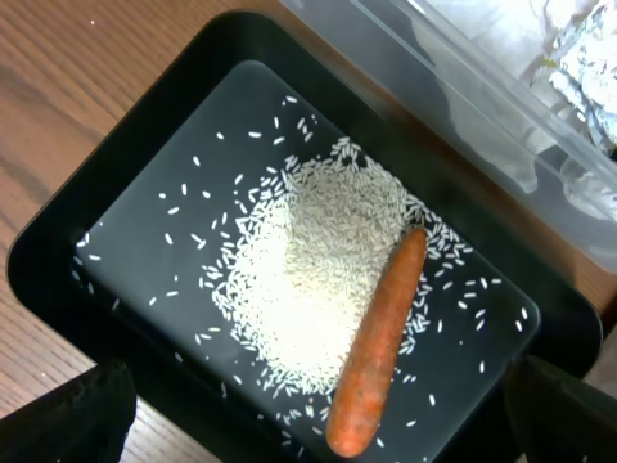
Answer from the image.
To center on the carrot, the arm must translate right.
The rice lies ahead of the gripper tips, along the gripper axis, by 14.0 centimetres.
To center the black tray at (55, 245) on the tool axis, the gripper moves 14.1 centimetres to the left and 3.3 centimetres down.
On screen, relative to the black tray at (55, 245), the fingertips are lower.
